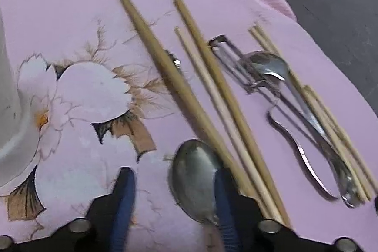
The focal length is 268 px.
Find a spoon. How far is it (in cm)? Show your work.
Pixel: (192, 179)
Edge pixels: (191, 218), (197, 139)
Size in pixels = √((197 - 191)² + (218 - 139)²) = 79 px
Real size ≈ 4.1 cm
Distance = focal length · real size / size in pixels = 268 · 4.1 / 79 = 13.9 cm
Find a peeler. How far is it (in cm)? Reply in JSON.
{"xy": [240, 70], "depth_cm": 19.9}
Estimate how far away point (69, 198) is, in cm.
11.6
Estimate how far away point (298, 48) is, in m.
0.243
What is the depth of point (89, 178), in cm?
12.5
